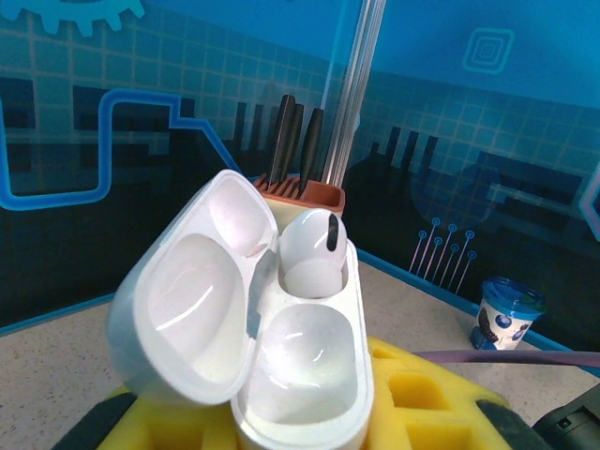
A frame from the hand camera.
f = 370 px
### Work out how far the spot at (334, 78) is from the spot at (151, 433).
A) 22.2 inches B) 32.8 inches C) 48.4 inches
B

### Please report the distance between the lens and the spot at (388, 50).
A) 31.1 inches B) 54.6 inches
A

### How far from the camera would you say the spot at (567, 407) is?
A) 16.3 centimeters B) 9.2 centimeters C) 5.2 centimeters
A

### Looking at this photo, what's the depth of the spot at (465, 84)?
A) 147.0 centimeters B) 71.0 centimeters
B

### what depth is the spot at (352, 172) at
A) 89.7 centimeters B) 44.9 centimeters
A

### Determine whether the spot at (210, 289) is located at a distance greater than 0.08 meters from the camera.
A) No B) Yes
A

